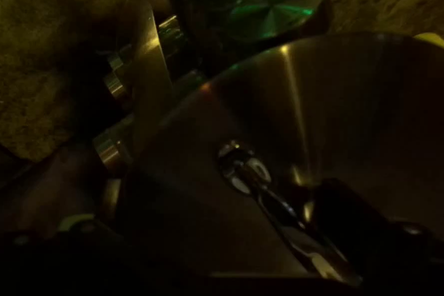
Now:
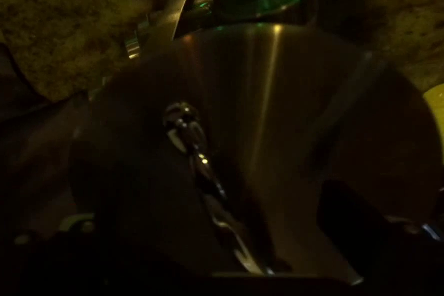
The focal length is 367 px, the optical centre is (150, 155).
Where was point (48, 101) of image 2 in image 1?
[32, 162]
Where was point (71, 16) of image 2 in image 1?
[35, 71]
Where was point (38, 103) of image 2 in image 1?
[22, 167]
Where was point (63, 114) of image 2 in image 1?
[51, 171]
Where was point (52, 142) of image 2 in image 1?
[48, 203]
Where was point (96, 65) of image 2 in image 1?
[72, 112]
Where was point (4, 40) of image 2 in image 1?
out of view
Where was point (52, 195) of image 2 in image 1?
hidden
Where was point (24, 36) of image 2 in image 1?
out of view
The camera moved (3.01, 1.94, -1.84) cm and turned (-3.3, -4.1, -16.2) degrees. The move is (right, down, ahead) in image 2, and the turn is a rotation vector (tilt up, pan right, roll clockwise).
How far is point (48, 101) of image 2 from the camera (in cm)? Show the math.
In image 1: (32, 162)
Lens distortion: small
Corrected for the turn = (32, 162) rotated by (3.3, 4.1, 16.2) degrees = (65, 112)
Shift in x = 65 − 48 = 17 px
Pixels from centre = 65 − 150 = -85 px
Depth = (focal length × move right − pixels from centre × move ahead) / shift = (367 × 3.01 − (-85) × (-1.84)) / 17 = (1104.67 − 156.4) / 17 = 948.27 / 17 = 55.8 cm
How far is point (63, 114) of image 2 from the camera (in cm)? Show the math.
In image 1: (51, 171)
Lens distortion: small
Corrected for the turn = (51, 171) rotated by (3.3, 4.1, 16.2) degrees = (81, 126)
Shift in x = 81 − 63 = 18 px
Pixels from centre = 81 − 150 = -69 px
Depth = (focal length × move right − pixels from centre × move ahead) / shift = (367 × 3.01 − (-69) × (-1.84)) / 18 = (1104.67 − 126.96) / 18 = 977.71 / 18 = 54.3 cm
